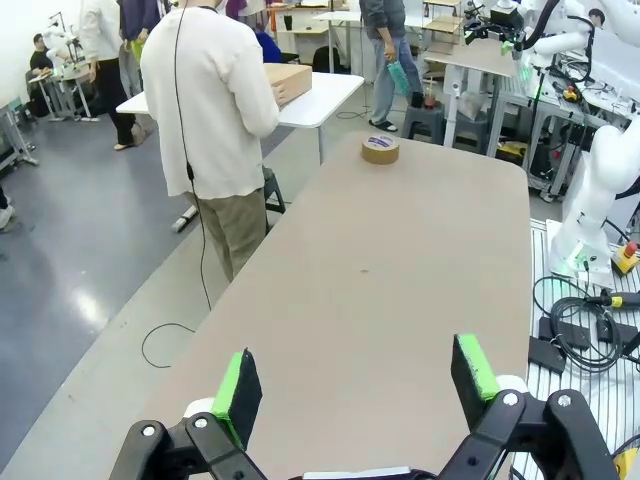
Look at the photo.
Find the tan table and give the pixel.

(400, 260)

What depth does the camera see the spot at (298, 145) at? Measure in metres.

2.84 m

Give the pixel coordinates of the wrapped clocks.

This photo doesn't show any wrapped clocks.

